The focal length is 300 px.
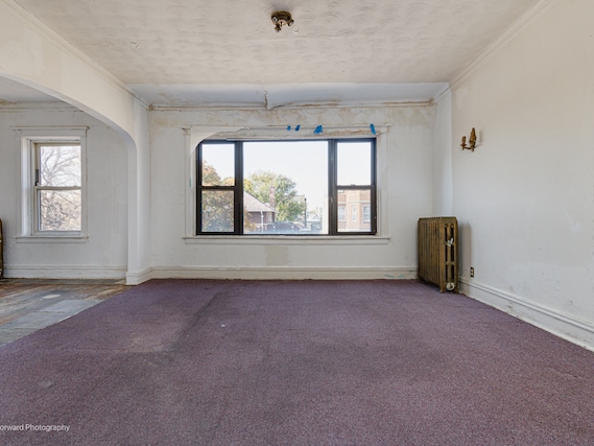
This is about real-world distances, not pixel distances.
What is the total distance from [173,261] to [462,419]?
400 cm

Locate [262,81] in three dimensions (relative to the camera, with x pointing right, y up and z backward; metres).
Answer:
(-0.42, 1.71, -3.62)

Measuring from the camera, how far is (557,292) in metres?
2.31

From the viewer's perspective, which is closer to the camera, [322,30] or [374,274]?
[322,30]

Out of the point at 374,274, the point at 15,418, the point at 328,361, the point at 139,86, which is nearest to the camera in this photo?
the point at 15,418

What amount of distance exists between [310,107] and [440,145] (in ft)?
6.14

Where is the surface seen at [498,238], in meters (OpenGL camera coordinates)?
(1.95, -0.15, -2.98)

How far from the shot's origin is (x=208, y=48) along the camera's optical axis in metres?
2.88

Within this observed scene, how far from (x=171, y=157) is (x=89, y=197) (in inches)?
54.0

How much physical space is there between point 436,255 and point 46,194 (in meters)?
5.59

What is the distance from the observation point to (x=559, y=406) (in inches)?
55.7

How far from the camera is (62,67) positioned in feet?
8.73

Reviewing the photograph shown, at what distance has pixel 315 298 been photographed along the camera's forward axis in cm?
334

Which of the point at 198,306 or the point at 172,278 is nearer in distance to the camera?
the point at 198,306

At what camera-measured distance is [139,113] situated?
4.08 metres

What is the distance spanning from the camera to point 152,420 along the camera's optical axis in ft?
4.16

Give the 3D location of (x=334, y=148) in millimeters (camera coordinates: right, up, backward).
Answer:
(559, 1117, -4521)

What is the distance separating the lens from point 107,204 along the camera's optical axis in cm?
433

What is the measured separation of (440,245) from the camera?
11.6ft

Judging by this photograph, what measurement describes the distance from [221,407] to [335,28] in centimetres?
292

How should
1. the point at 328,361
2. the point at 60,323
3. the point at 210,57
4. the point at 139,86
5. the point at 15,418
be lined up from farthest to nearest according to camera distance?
1. the point at 139,86
2. the point at 210,57
3. the point at 60,323
4. the point at 328,361
5. the point at 15,418

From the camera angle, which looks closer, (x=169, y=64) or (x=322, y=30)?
(x=322, y=30)

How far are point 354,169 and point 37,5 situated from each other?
3780mm
